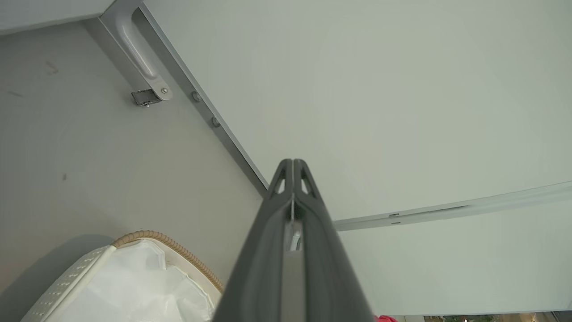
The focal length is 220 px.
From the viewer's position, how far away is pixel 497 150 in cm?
57.4

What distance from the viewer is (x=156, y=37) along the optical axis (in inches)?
23.48

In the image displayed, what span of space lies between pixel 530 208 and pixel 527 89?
47.1 centimetres

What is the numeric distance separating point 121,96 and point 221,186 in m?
0.368

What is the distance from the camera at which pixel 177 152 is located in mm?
594

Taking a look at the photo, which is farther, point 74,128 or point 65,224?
point 74,128

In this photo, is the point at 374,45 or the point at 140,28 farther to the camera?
the point at 140,28

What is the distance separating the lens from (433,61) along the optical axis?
0.477 metres

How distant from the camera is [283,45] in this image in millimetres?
517

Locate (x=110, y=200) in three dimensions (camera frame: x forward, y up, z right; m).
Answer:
(0.421, -0.094, -0.352)

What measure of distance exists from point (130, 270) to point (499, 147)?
894 mm

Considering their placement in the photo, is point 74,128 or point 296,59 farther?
point 296,59

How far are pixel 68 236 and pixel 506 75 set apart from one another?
36.25 inches

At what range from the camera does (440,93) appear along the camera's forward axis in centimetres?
51.7

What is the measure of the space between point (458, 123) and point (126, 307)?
2.700 ft

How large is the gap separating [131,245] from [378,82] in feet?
1.959

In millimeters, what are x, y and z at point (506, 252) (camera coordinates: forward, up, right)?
(833, -402, 889)

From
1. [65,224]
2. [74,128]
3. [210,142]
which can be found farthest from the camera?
[210,142]

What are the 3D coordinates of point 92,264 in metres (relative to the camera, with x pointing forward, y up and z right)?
(0.252, -0.136, -0.239)

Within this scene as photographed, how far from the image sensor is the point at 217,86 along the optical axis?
612 millimetres

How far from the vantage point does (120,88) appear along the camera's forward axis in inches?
19.46

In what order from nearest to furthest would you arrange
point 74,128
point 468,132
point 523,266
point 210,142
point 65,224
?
point 65,224 → point 74,128 → point 468,132 → point 210,142 → point 523,266

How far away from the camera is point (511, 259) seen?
33.56 inches
